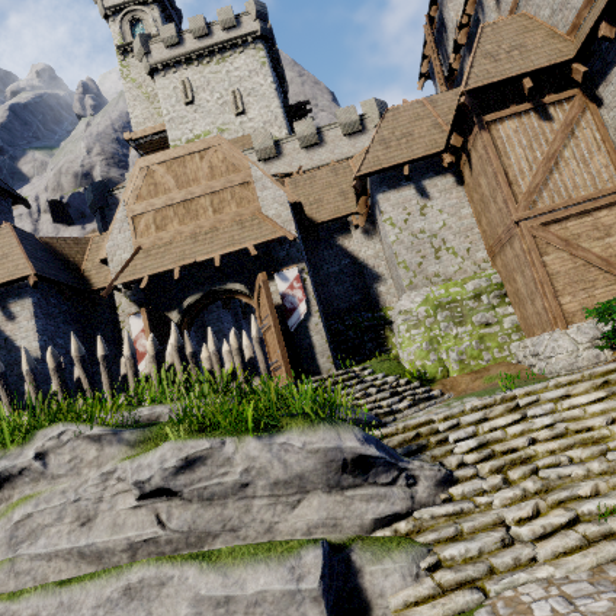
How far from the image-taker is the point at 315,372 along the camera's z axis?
14.5 m

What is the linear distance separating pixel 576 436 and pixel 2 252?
18724 mm

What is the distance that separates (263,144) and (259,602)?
29818mm

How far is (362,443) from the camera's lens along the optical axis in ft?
22.9

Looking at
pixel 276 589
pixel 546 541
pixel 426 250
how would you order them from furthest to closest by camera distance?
pixel 426 250 → pixel 546 541 → pixel 276 589

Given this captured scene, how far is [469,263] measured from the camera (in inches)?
568

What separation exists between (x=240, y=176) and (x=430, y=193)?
6428 millimetres

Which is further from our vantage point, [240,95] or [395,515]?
[240,95]

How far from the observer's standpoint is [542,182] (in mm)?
11523

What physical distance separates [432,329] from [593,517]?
7.67 meters

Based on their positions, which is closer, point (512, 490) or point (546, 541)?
point (546, 541)

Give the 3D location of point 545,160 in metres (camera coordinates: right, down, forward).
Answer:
(6.15, -3.81, 11.53)

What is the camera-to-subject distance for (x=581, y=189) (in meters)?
11.4

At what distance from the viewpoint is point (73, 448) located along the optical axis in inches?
282

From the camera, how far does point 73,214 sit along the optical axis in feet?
253

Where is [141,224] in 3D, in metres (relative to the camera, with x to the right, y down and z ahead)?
(-5.61, -2.86, 16.27)

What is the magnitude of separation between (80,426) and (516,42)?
1429 centimetres

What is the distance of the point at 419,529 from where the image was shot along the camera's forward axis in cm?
699

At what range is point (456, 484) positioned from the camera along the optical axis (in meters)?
7.67

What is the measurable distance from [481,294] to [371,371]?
13.7 feet

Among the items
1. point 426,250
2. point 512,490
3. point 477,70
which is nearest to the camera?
point 512,490

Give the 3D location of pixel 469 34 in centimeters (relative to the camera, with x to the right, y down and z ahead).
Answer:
(667, -1121, 1847)

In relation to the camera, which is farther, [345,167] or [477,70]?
[345,167]
